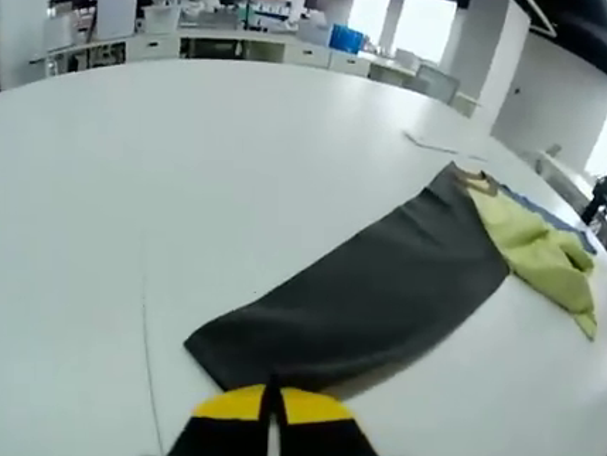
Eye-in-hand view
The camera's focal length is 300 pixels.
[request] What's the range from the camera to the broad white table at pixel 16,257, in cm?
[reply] Around 15 centimeters
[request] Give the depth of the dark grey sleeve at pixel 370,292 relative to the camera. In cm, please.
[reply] Around 21 centimeters
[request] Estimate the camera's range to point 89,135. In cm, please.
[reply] Around 31 centimeters
